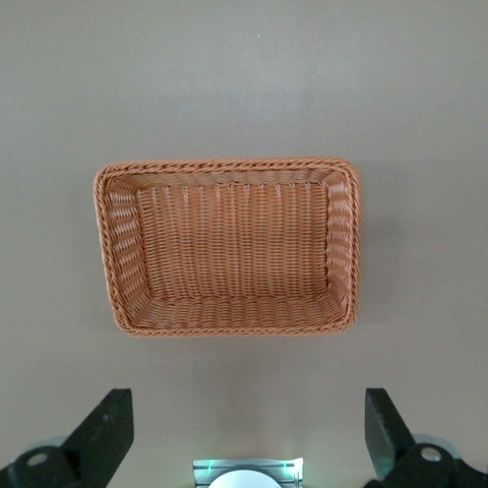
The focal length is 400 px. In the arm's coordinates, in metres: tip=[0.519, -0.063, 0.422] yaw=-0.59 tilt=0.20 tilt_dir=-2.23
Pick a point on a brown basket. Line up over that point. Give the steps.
Brown basket: at (221, 246)
Where the gripper would land: (270, 207)
Offset right in the picture ≈ -0.075 m
Offset up in the picture ≈ -0.057 m
Picture right, in the arm's axes = (cos(yaw), sin(yaw)) = (cos(-0.59), sin(-0.59)) = (0.831, -0.556)
Picture up, in the arm's axes = (-sin(yaw), cos(yaw)) = (0.556, 0.831)
Move = offset right · picture right + offset up · picture up = -0.075 · (0.831, -0.556) + (-0.057) · (0.556, 0.831) = (-0.094, -0.006) m
Goal = tip + move = (0.519, -0.063) + (-0.094, -0.006) = (0.425, -0.069) m
Distance to move = √((-0.094)² + (-0.006)²) = 0.094 m
Already lined up (within 0.02 m)? 0.094 ≥ 0.02, so no
